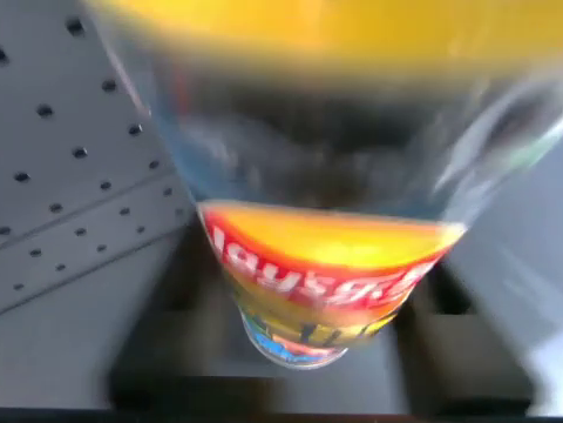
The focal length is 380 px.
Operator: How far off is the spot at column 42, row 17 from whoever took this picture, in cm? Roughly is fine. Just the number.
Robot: 12
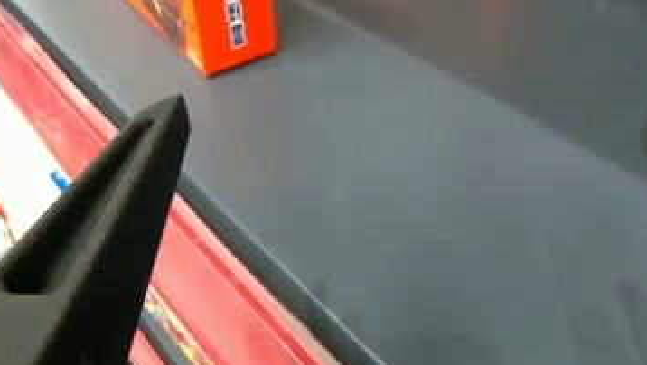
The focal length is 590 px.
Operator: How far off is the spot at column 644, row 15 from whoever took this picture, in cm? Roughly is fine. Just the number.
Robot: 35
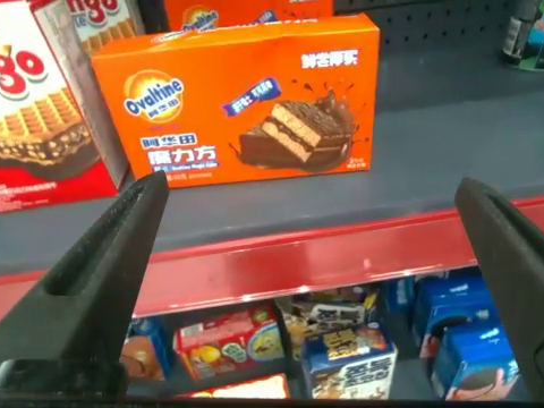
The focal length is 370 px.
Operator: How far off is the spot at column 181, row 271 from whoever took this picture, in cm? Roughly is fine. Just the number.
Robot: 23
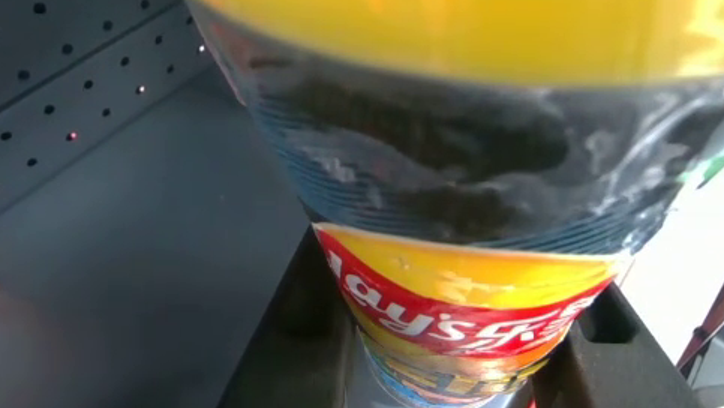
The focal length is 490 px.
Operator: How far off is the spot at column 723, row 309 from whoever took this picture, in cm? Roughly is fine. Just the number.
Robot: 42
